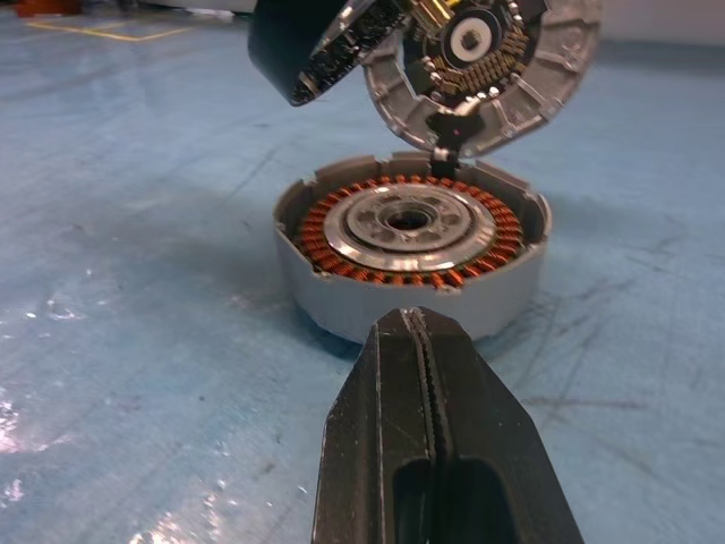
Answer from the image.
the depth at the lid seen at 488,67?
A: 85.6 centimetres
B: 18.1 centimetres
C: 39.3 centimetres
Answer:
B
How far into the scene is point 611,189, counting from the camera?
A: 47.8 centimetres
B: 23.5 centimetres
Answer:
B
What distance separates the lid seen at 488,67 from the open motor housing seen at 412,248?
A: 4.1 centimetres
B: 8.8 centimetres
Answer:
B
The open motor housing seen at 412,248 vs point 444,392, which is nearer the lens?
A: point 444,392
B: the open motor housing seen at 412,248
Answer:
A
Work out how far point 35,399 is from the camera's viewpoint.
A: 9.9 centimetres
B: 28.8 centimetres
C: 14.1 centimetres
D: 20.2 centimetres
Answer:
C
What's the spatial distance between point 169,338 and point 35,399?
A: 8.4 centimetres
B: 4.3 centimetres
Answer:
B
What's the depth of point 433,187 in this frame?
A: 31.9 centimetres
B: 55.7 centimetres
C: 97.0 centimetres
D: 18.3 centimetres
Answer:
D
